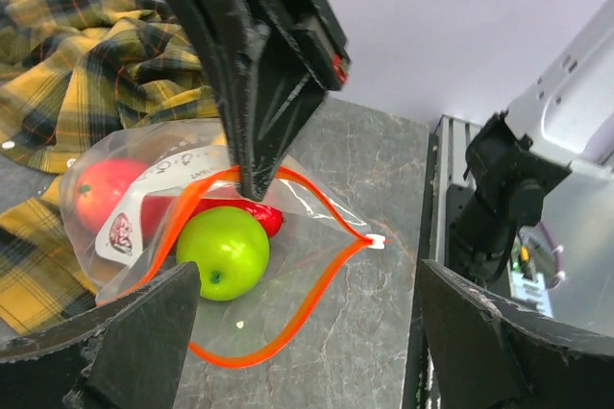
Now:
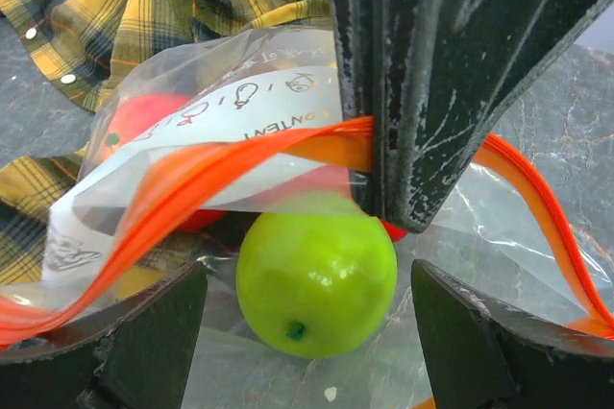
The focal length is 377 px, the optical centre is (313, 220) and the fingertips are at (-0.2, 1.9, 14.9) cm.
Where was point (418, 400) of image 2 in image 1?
[290, 318]
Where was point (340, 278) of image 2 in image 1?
[240, 247]
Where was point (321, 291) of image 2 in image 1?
[229, 255]
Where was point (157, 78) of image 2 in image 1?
[117, 149]
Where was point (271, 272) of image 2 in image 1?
[200, 245]
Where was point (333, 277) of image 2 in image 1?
[236, 247]
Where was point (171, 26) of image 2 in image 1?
[102, 107]
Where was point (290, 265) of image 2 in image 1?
[210, 241]
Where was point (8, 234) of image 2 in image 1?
[4, 254]
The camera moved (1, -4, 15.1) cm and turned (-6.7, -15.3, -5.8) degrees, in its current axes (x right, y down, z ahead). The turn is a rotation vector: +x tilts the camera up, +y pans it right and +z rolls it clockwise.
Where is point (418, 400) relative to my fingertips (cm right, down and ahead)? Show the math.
Same point in image 1: (290, 318)
Lens distortion: small
Without the rotation = (290, 318) rotated by (6.7, 15.3, 5.8) degrees = (383, 275)
Disparity in y = 275 - 400 = -125 px
Pixels from centre = 275 - 220 = 55 px
Depth = (focal length × move down - pixels from centre × move ahead) / disparity = (377 × (-4) - 55 × 15.1) / (-125) = (-1508 - 830.5) / (-125) = -2338.5 / (-125) = 18.7 cm
Right of the camera ≈ 5.3 cm
Down from the camera ≈ 9.1 cm
Offset = (right, down, depth) - fingertips = (5.3, 9.1, 18.7) - (-0.2, 1.9, 14.9) = (5.5, 7.2, 3.8) cm
Would the fingertips close on that exact spot? no
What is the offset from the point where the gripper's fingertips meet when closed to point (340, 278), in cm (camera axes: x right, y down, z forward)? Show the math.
Same point in image 1: (240, 247)
Lens distortion: small
Without the rotation = (240, 247) rotated by (6.7, 15.3, 5.8) degrees = (341, 200)
Disparity in y = 200 - 278 = -78 px
Pixels from centre = 200 - 220 = -20 px
Depth = (focal length × move down - pixels from centre × move ahead) / disparity = (377 × (-4) - (-20) × 15.1) / (-78) = (-1508 - (-302)) / (-78) = -1206 / (-78) = 15.5 cm
Right of the camera = (x - centre x) × depth / focal length = (340 - 313) × 15.5 / 377 = 1.1 cm
Down from the camera = (y - centre y) × depth / focal length = (278 - 220) × 15.5 / 377 = 2.4 cm
Offset = (right, down, depth) - fingertips = (1.1, 2.4, 15.5) - (-0.2, 1.9, 14.9) = (1.3, 0.5, 0.6) cm
Would the fingertips close on that exact spot? yes
